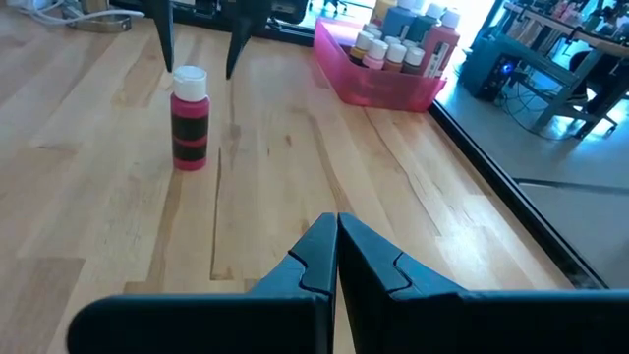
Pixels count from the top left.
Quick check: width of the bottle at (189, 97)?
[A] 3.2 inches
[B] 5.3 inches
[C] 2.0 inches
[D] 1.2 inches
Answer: D
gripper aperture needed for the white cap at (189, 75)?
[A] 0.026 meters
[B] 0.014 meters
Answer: A
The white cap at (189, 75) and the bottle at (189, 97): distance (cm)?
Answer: 1.9 centimeters.
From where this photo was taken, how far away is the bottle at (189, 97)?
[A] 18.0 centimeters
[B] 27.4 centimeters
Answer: B
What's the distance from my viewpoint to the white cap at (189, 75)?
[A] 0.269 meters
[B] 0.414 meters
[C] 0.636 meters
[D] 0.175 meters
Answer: A
